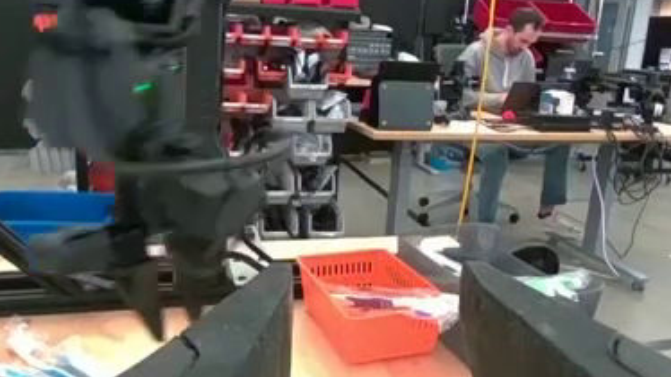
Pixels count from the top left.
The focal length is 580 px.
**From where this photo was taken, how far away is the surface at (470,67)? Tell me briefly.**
287 cm from the camera.

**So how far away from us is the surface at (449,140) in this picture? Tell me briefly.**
Close to 233 cm.

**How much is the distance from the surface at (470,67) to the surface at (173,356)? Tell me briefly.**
Close to 295 cm.

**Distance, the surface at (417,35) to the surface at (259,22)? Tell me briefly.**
305 cm or so.

